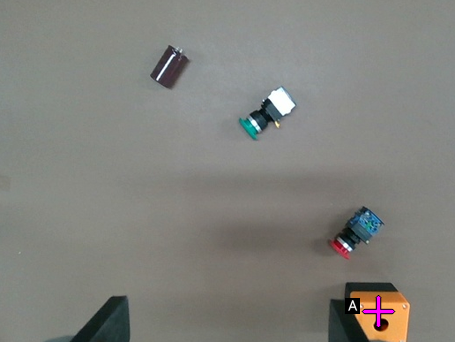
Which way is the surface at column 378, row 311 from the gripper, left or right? right
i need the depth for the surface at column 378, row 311 48.4 centimeters
